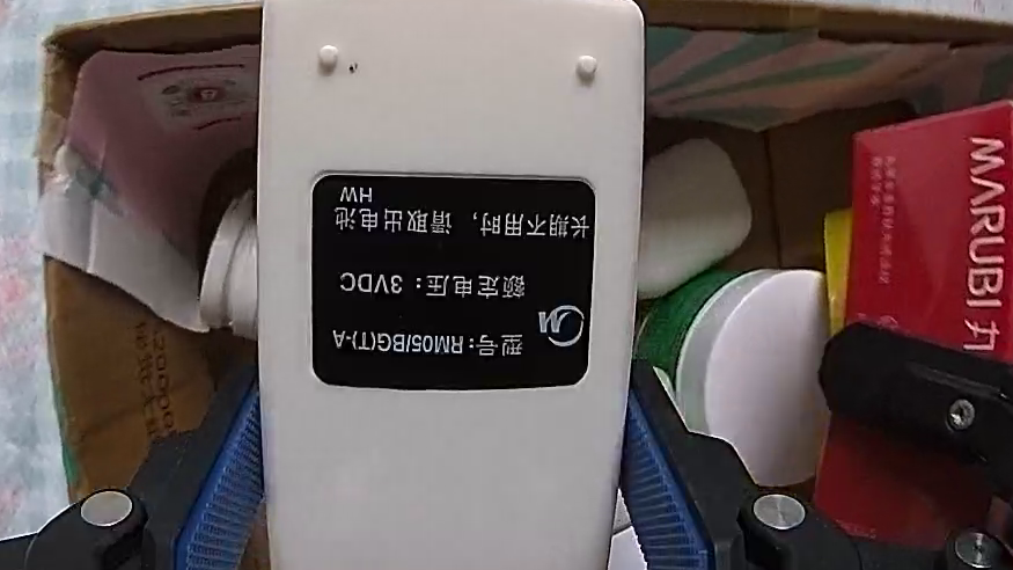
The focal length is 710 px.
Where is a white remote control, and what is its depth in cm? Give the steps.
Pixel: (452, 374)
Edge pixels: (261, 382), (625, 394)
Span in pixels = sqrt((625 - 261)^2 + (394 - 382)^2) = 364 px
Actual span: about 5.2 cm
Depth = focal length * actual span / span in pixels = 710 * 5.2 / 364 = 10.1 cm
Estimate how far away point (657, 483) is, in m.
0.089
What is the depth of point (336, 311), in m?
0.095
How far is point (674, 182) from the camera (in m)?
0.239
